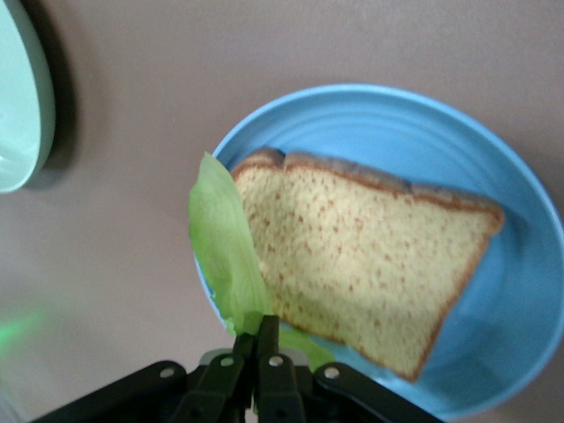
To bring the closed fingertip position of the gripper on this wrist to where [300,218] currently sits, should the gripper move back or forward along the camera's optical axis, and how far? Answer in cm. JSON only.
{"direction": "forward", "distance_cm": 2.1}

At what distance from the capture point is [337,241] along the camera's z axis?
18.1 centimetres

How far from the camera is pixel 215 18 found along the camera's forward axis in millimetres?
192

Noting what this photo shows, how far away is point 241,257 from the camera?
0.479ft

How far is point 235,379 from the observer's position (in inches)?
4.29

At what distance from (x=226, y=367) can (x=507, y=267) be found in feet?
0.464

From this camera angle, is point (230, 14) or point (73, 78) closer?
point (230, 14)

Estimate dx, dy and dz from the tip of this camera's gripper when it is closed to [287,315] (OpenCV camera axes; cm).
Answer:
(1.3, 0.3, 4.5)

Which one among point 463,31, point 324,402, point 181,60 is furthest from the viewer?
point 181,60

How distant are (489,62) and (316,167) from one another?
0.292ft

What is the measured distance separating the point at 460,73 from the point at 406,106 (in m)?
0.027

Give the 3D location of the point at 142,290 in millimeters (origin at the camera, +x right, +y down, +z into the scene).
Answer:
(-131, 72, 314)

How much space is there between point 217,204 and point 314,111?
0.247ft

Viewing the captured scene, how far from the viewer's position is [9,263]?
40.5 cm

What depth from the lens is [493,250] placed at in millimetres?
169

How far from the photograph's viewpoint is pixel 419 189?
16.3 cm

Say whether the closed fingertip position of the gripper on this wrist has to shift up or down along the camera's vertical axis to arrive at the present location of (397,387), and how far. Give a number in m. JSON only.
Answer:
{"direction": "down", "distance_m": 0.046}

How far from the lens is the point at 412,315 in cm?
17.8

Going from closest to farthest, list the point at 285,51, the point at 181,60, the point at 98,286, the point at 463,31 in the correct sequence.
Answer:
the point at 463,31 < the point at 285,51 < the point at 181,60 < the point at 98,286

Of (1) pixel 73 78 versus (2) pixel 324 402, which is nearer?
(2) pixel 324 402

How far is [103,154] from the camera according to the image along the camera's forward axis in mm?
271

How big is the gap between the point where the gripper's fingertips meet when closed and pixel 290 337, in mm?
14

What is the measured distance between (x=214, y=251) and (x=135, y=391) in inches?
2.37

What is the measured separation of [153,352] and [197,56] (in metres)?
0.285

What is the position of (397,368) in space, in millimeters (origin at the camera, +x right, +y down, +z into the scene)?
(65, 89, 194)

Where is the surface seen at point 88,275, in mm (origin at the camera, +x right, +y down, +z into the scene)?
(-199, 64, 344)

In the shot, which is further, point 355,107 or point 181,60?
point 181,60
